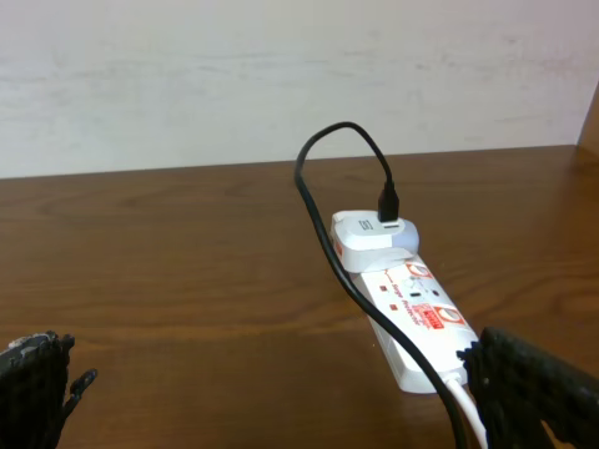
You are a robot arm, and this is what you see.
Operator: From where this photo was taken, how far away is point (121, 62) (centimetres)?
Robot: 51.0 centimetres
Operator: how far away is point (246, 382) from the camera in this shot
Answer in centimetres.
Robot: 28.3 centimetres
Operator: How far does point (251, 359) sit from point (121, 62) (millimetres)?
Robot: 426 millimetres
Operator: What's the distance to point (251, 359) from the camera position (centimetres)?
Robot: 30.1 centimetres
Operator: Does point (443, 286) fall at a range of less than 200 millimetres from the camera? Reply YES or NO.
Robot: NO
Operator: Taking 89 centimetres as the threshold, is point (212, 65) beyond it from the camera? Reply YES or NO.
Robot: NO
